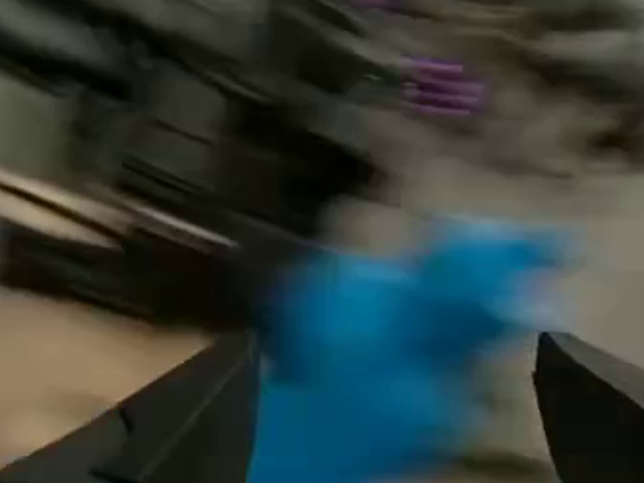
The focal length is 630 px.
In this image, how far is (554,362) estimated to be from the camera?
97 mm

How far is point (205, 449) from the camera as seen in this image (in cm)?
7.8

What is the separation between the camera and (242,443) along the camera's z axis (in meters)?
0.094

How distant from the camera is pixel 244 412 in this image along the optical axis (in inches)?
3.73

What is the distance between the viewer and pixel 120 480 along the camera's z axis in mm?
60

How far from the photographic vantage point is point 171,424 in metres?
0.071
